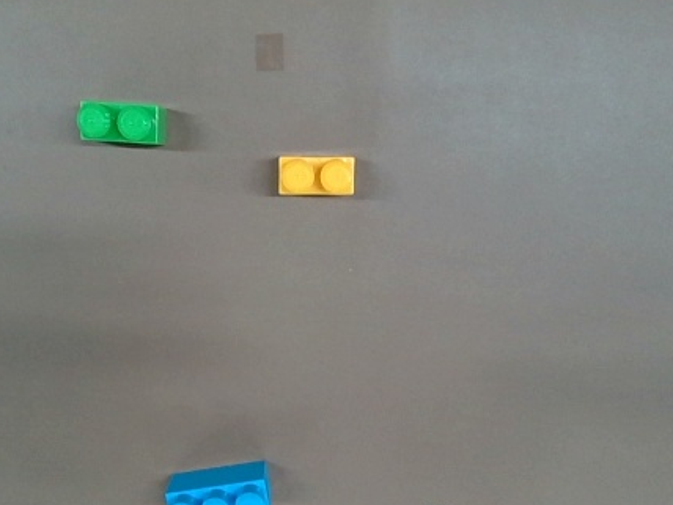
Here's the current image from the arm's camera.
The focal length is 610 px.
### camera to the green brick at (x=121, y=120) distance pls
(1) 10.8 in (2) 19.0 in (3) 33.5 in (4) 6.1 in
(2) 19.0 in

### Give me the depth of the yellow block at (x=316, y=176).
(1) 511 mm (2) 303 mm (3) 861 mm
(1) 511 mm

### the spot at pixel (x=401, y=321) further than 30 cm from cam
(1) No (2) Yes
(2) Yes

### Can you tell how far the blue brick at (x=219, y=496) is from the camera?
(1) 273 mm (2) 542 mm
(2) 542 mm

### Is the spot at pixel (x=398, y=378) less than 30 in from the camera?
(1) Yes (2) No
(1) Yes

